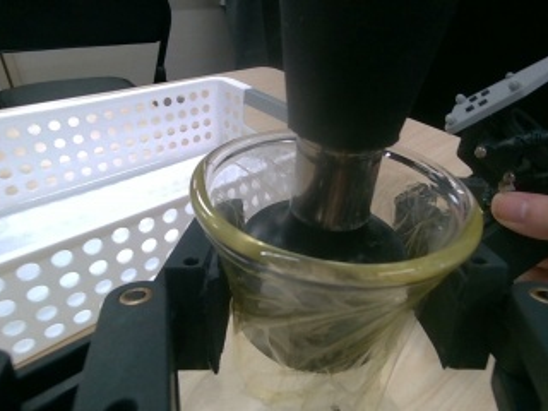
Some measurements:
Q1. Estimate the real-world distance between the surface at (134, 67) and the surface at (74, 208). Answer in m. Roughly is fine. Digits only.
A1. 1.48

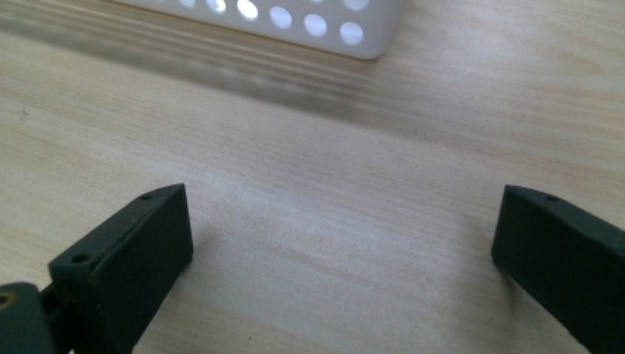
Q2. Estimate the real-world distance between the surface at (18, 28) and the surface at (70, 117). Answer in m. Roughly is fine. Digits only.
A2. 0.06

